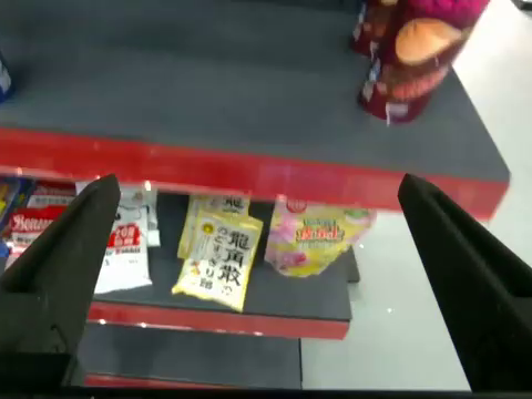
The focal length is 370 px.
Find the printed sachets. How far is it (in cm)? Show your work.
Position in the image: (221, 249)
Opposite edges: (190, 248), (251, 265)
Size in the image = sqrt((251 - 190)**2 + (265 - 248)**2) = 63 px
Actual size ~ 12.2 cm
Distance = focal length * actual size / size in the image = 370 * 12.2 / 63 = 71.7 cm
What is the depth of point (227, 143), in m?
0.318
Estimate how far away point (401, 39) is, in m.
0.304
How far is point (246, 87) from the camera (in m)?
0.377
